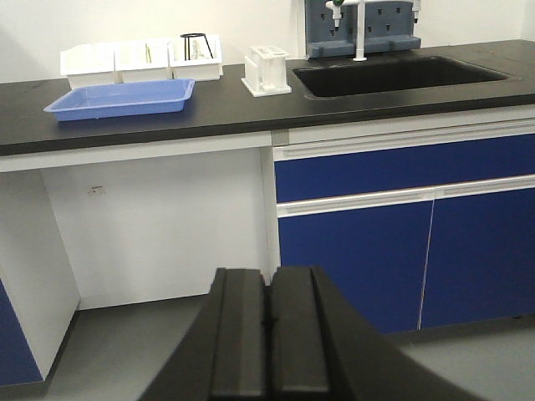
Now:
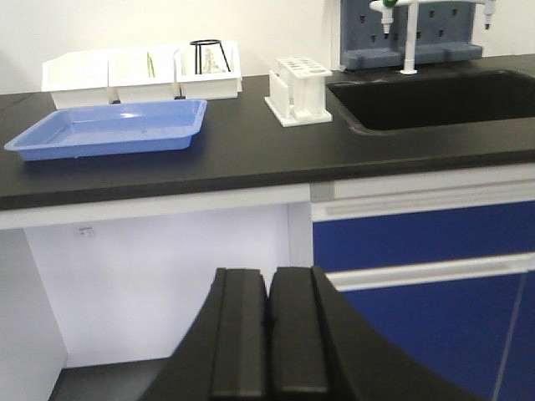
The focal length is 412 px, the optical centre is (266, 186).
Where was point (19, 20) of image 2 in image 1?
[35, 18]
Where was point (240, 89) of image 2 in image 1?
[221, 73]
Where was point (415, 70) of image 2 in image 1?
[364, 57]
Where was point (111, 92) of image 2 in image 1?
[116, 75]
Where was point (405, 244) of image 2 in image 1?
[343, 179]
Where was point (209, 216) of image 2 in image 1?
[198, 177]
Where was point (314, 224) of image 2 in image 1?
[275, 163]
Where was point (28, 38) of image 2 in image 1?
[42, 34]
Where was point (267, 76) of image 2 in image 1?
[243, 64]
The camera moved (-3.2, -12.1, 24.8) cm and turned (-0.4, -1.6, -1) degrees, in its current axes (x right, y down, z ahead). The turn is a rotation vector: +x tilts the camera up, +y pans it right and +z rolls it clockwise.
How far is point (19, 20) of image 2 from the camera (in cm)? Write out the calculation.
In image 1: (35, 18)
Lens distortion: small
Corrected for the turn = (35, 18) rotated by (0.4, 1.6, 1) degrees = (52, 13)
Shift in x = 52 - 19 = 33 px
Pixels from centre = 52 - 266 = -214 px
Depth = (focal length * move right - pixels from centre * move ahead) / shift = (412 * (-3.2) - (-214) * 24.8) / 33 = (-1318.4 - (-5307.2)) / 33 = 3988.8 / 33 = 120.9 cm
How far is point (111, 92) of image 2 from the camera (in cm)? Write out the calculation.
In image 1: (116, 75)
Lens distortion: small
Corrected for the turn = (116, 75) rotated by (0.4, 1.6, 1) degrees = (131, 71)
Shift in y = 71 - 92 = -21 px
Pixels from centre = 71 - 186 = -115 px
Depth = (focal length * move down - pixels from centre * move ahead) / shift = (412 * (-12.1) - (-115) * 24.8) / (-21) = (-4985.2 - (-2852)) / (-21) = -2133.2 / (-21) = 101.6 cm
